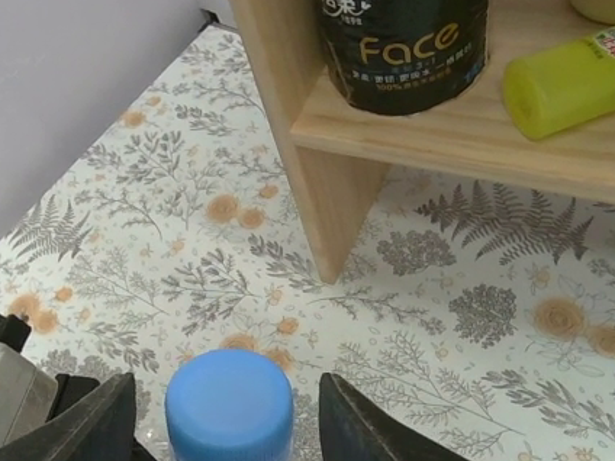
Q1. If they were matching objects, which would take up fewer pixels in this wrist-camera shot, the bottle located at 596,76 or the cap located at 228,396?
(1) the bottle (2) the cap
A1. 1

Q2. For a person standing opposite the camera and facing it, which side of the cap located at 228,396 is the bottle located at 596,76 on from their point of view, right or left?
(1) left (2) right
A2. 1

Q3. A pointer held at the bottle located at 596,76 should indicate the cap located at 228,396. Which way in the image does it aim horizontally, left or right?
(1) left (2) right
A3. 1

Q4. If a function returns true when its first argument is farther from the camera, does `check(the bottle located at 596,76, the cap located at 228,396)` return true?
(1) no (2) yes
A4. 2

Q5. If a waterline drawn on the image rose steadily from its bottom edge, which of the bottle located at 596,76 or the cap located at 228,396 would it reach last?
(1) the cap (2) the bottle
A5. 2

